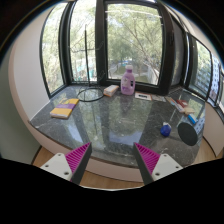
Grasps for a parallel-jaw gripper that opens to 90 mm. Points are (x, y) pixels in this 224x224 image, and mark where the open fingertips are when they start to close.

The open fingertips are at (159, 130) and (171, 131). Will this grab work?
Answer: Yes

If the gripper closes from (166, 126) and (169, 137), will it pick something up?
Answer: Yes

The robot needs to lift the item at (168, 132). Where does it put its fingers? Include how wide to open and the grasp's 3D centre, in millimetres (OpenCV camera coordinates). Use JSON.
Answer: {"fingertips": [[159, 127], [170, 135]], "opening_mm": 89, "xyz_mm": [316, 116, 440]}

